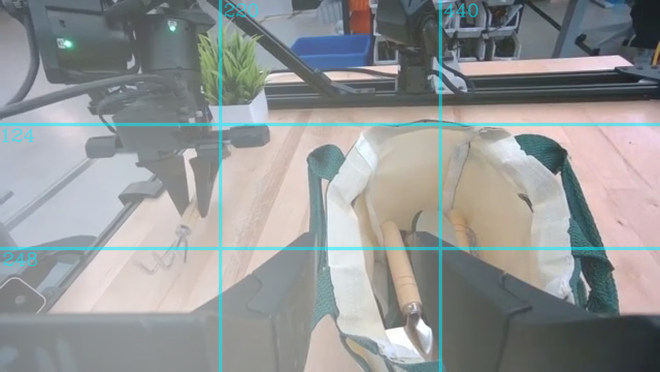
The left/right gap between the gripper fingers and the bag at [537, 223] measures ten centimetres right.
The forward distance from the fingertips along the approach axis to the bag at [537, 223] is seven centimetres.
